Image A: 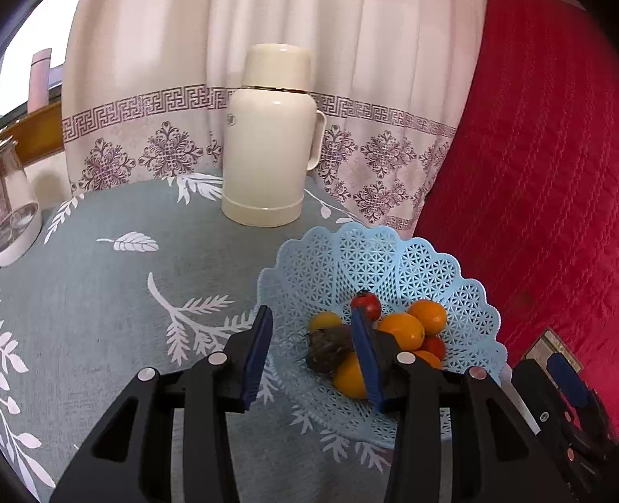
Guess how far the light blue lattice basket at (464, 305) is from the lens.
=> Roughly 8.2 inches from the viewpoint.
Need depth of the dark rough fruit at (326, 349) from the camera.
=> Around 6.1 inches.
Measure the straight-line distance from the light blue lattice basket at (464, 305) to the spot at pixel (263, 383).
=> 7.9 inches
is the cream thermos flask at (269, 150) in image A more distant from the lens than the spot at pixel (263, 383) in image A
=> yes
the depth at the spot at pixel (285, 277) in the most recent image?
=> Approximately 8.1 inches.
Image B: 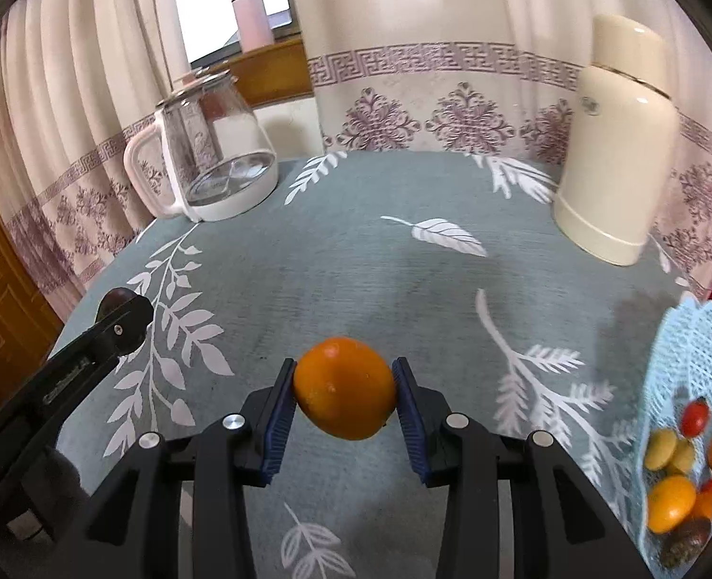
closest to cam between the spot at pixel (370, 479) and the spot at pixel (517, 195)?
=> The spot at pixel (370, 479) is closer to the camera.
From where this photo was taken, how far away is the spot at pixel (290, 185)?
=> Close to 15.0 inches.
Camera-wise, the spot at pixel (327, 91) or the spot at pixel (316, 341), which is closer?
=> The closer one is the spot at pixel (316, 341).
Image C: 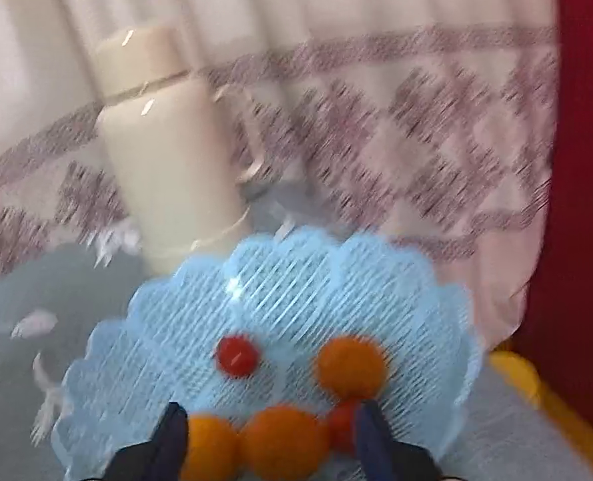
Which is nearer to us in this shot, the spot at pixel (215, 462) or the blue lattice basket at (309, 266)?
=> Pretty sure it's the spot at pixel (215, 462).
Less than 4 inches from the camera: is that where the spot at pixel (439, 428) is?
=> no
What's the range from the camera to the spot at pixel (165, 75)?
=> Approximately 13.5 inches.
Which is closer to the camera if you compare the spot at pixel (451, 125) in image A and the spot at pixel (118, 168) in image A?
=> Should be the spot at pixel (118, 168) in image A.
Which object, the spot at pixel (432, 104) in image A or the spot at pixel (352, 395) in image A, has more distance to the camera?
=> It's the spot at pixel (432, 104) in image A.
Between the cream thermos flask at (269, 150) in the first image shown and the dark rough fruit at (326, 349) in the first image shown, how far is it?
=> Straight line: 9.2 inches.
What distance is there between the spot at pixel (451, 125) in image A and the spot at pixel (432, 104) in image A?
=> About 8.3 inches apart.
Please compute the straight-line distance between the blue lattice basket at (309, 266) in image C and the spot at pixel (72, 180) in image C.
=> approx 18.4 inches
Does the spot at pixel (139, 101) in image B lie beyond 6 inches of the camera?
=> yes
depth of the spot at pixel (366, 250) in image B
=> It's roughly 10.2 inches from the lens.
